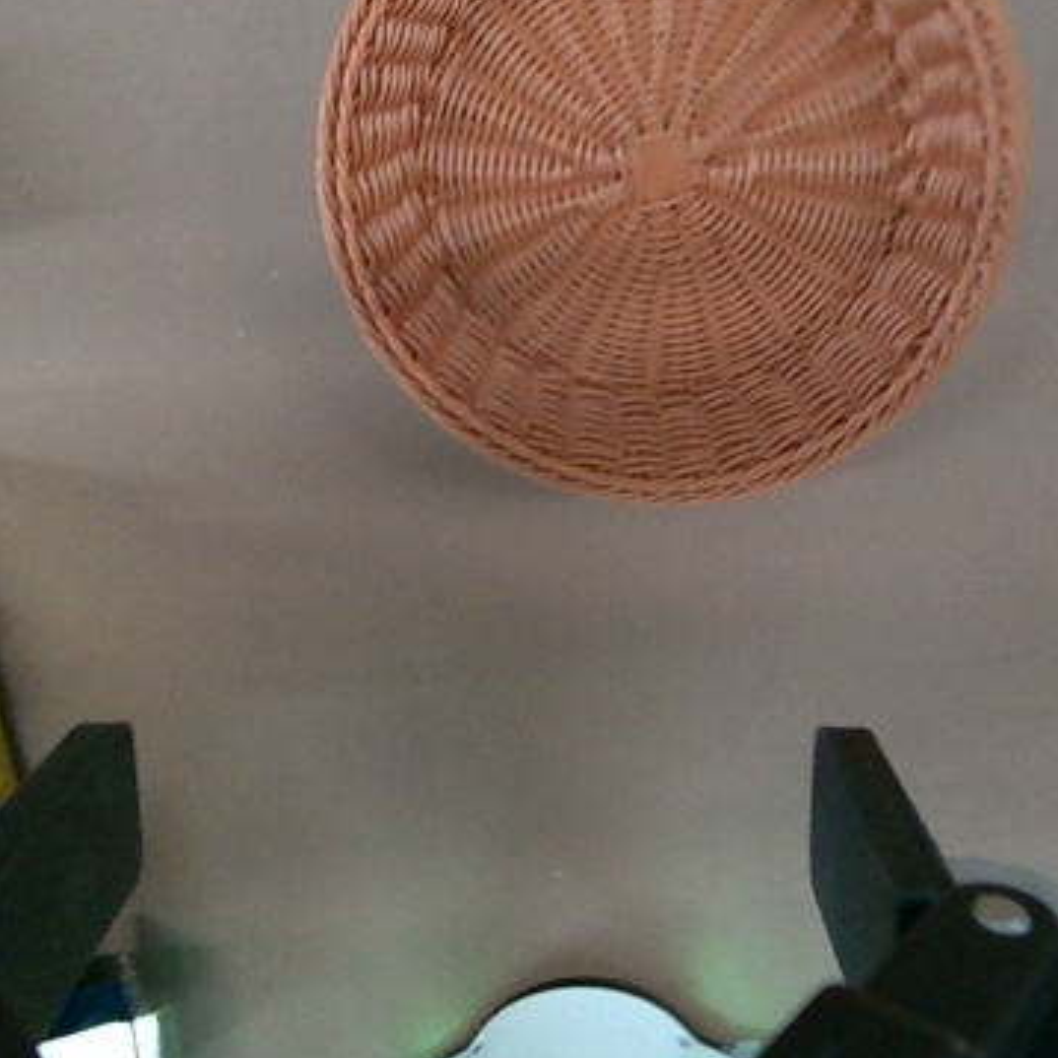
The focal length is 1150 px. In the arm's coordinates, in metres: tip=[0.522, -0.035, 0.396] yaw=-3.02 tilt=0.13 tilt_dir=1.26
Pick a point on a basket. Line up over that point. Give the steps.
Basket: pixel (675, 131)
Spot straight below the gripper: (584, 252)
Gap right in the picture ≈ 0.041 m
Gap up in the picture ≈ 0.055 m
Picture right, in the arm's axes = (cos(yaw), sin(yaw)) = (cos(-3.02), sin(-3.02)) = (-0.993, -0.121)
Picture up, in the arm's axes = (-sin(yaw), cos(yaw)) = (0.121, -0.993)
Move = gap right × picture right + gap up × picture up = 0.041 × (-0.993, -0.121) + 0.055 × (0.121, -0.993) = (-0.034, -0.060) m
New position = tip + move = (0.522, -0.035) + (-0.034, -0.060) = (0.488, -0.095) m
Length of the move = √((-0.034)² + (-0.060)²) = 0.069 m
Already lined up (within 0.02 m)? 0.069 ≥ 0.02, so no
